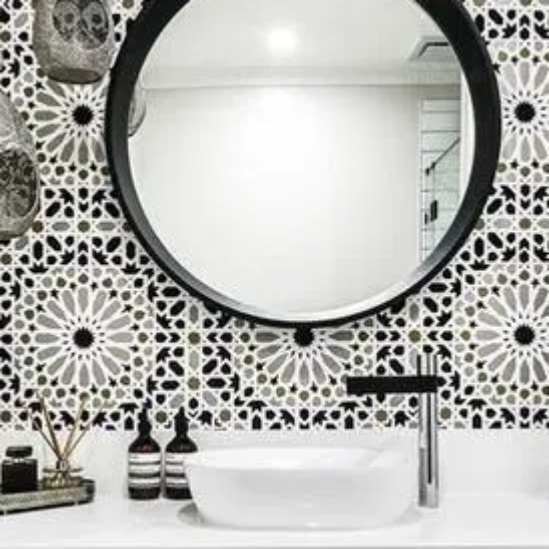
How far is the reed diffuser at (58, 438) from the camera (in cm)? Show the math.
Opposite edges: (44, 401), (44, 484)
Real size ≈ 19.0 cm
Size in pixels = 484 - 401 = 83 px
Focal length ≈ 1250 px
Distance = focal length * real size / size in pixels = 1250 * 19.0 / 83 = 286.1 cm
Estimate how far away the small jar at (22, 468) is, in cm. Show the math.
Opposite edges: (18, 444), (18, 494)
Real size ≈ 10.5 cm
Size in pixels = 494 - 444 = 50 px
Distance = focal length * real size / size in pixels = 1250 * 10.5 / 50 = 262.5 cm
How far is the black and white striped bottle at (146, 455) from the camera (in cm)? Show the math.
Opposite edges: (144, 409), (144, 500)
Real size ≈ 19.9 cm
Size in pixels = 500 - 409 = 91 px
Distance = focal length * real size / size in pixels = 1250 * 19.9 / 91 = 273.4 cm
